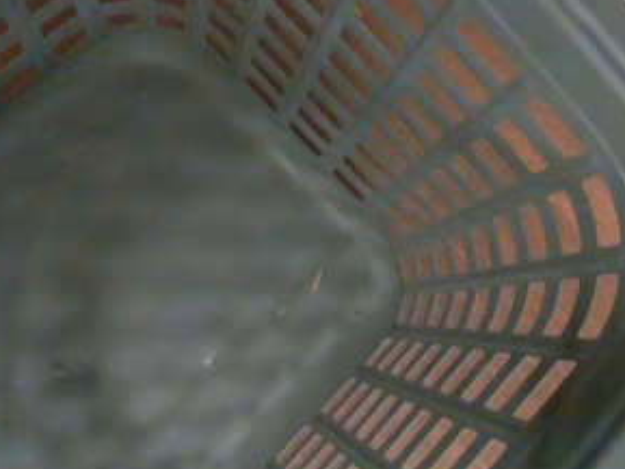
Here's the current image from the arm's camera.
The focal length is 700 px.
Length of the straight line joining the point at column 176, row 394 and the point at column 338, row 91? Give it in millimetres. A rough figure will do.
About 194 millimeters.
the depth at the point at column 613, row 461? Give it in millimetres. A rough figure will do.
About 180 millimeters.
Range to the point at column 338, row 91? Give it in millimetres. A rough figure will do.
About 350 millimeters.
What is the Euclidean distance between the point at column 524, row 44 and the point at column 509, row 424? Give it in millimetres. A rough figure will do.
About 127 millimeters.
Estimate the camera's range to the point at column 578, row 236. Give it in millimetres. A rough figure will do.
About 256 millimeters.
